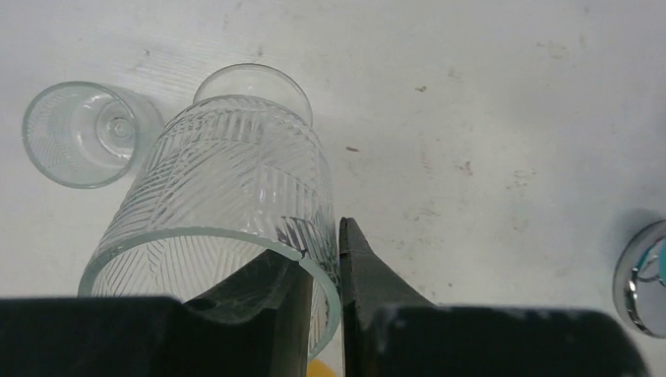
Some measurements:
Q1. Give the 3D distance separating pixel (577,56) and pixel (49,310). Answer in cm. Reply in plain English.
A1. Close to 52.7 cm.

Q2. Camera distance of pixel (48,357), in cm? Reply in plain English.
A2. I'd say 3.2 cm.

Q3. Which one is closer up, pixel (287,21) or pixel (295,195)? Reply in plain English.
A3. Pixel (295,195) is in front.

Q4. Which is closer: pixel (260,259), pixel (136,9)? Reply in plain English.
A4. Pixel (260,259) is in front.

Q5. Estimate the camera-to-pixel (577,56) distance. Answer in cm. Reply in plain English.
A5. About 44.8 cm from the camera.

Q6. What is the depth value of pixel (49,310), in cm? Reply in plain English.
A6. It's about 3.4 cm away.

